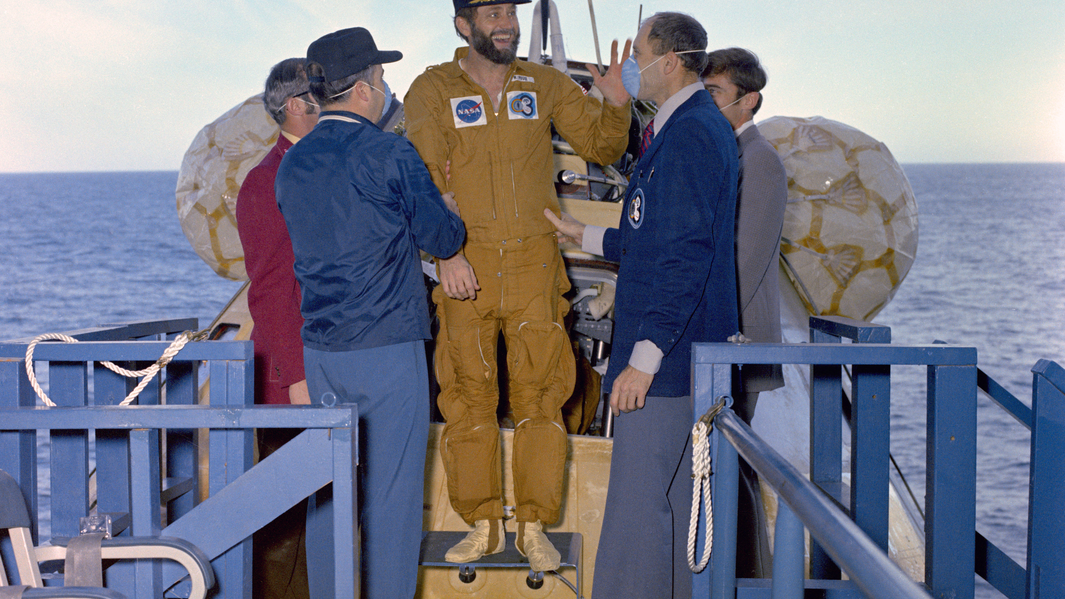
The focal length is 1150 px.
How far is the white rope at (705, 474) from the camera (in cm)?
255.1
